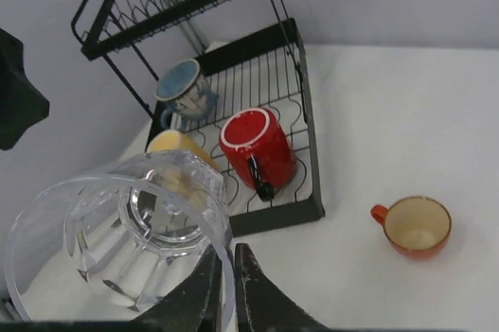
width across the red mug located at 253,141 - 3 inches
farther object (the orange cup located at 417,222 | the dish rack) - the dish rack
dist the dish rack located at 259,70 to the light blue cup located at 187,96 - 7 inches
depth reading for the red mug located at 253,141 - 18 inches
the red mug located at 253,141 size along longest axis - 5 inches
